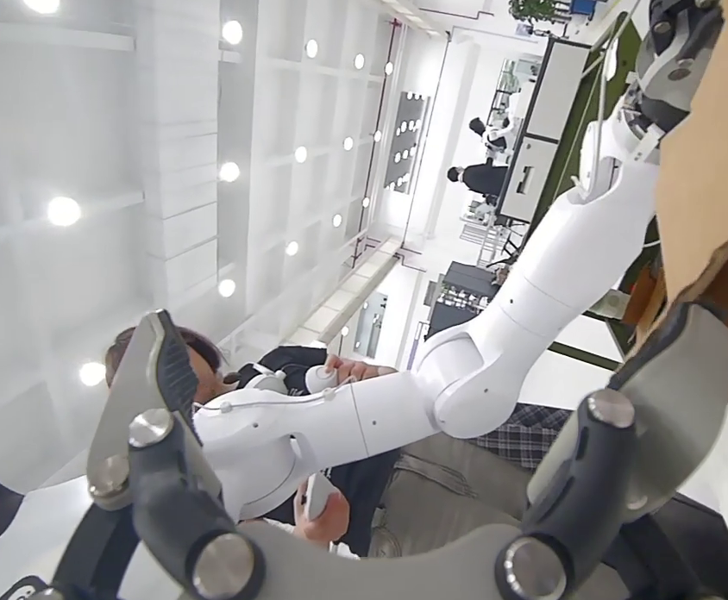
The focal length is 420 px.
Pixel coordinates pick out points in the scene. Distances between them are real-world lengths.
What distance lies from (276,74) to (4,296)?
362.5 cm

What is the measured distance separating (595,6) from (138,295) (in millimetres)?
5742

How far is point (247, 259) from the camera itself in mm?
5437

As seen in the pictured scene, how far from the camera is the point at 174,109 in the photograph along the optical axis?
414.8cm

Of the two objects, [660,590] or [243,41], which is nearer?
[660,590]

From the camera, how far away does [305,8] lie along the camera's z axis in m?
4.889

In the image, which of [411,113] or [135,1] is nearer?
[135,1]

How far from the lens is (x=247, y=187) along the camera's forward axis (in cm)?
502.2

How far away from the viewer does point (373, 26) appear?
19.789ft

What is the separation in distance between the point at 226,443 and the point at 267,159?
5243mm

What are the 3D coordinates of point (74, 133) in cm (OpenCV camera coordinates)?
(-266.4, -152.9, 378.0)

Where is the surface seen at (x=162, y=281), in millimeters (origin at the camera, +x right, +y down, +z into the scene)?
(-2222, -210, 4633)

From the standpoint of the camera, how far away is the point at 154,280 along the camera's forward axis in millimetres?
4721

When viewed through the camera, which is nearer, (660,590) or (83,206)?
(660,590)

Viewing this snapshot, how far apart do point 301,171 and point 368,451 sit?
5.688 metres

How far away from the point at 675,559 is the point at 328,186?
257.02 inches

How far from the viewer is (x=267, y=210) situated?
5.465 meters

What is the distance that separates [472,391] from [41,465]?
537.5 centimetres

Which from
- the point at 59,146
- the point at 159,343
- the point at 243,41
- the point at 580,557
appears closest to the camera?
the point at 580,557

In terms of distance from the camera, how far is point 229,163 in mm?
4932

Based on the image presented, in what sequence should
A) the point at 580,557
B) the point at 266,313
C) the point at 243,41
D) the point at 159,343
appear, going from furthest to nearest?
1. the point at 266,313
2. the point at 243,41
3. the point at 159,343
4. the point at 580,557

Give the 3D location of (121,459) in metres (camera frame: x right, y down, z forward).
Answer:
(-0.049, 0.032, 0.085)

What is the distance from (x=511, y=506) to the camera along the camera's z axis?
2.146ft
